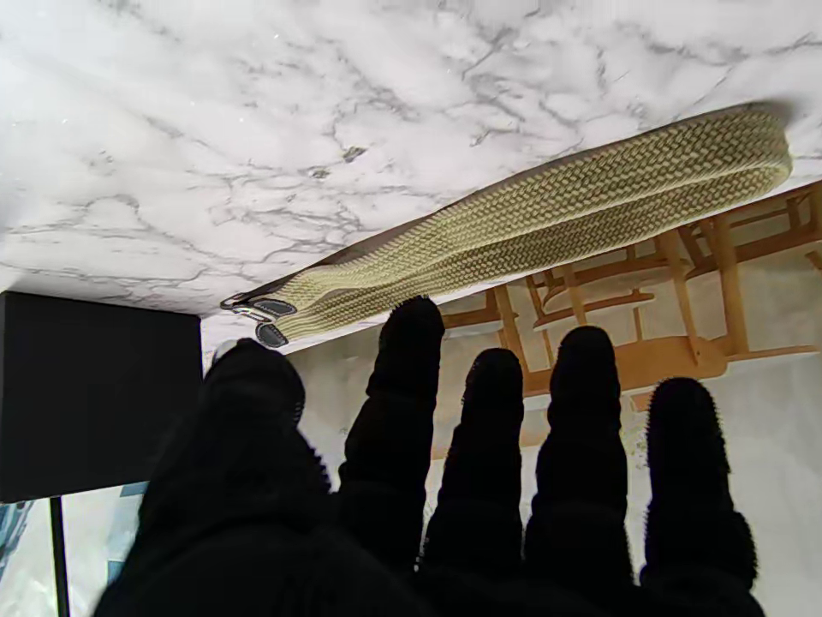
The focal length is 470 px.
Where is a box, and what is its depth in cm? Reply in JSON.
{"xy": [68, 393], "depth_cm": 34.5}
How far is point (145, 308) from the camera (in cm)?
40.1
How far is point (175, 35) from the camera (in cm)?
15.4
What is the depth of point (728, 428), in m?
0.526
